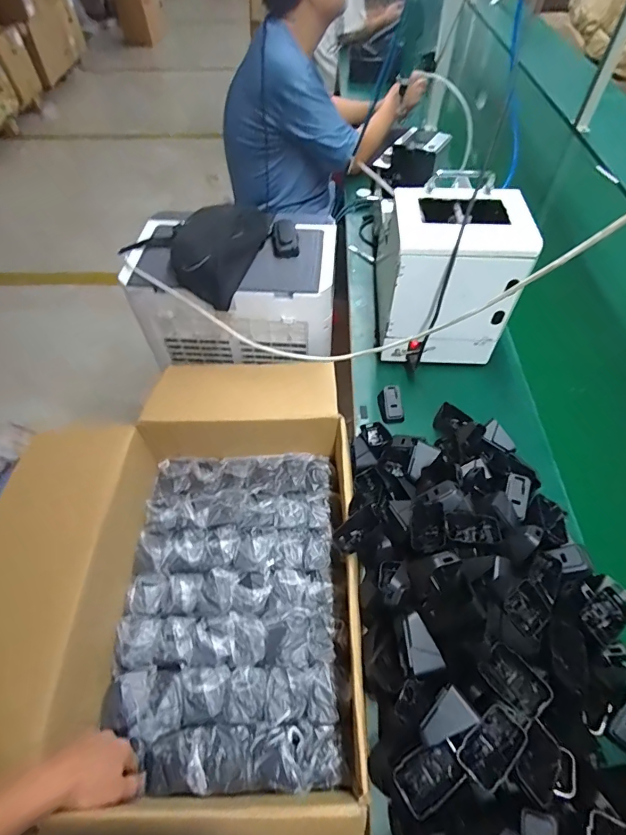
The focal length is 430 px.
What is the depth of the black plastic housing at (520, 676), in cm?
50.1
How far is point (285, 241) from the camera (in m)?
0.95
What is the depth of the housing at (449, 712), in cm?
47.4
